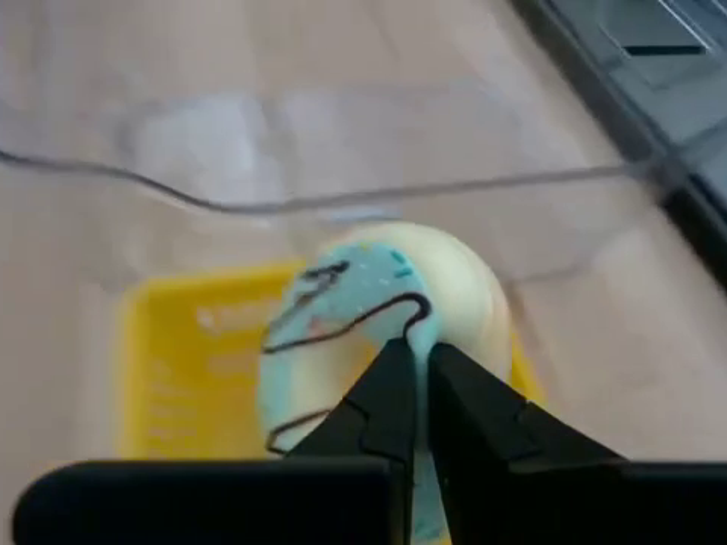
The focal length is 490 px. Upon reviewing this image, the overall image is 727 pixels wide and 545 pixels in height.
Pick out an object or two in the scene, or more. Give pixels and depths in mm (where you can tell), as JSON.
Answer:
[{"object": "yellow basket", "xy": [193, 364], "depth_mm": 161}, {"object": "cream donut", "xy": [390, 309]}]

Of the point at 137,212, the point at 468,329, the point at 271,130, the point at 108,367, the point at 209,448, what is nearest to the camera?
the point at 468,329

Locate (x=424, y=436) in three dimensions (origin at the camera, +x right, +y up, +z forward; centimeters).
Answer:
(1.2, -3.2, 9.4)

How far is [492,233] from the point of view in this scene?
0.252 meters

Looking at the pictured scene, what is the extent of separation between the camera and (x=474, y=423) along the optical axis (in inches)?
2.68

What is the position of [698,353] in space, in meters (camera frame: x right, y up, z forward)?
(0.157, -0.038, 0.223)

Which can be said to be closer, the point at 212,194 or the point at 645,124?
the point at 212,194

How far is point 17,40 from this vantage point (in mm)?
287

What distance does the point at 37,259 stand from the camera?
21.0cm

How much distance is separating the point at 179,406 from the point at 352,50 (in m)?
0.264

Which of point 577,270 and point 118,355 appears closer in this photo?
point 118,355

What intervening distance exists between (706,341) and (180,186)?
0.871ft

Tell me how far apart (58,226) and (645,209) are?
0.305 m

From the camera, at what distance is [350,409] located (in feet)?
0.235

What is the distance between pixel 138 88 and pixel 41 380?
17.5 cm

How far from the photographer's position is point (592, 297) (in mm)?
235

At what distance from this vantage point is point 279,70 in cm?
30.6

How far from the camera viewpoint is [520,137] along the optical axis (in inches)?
11.81
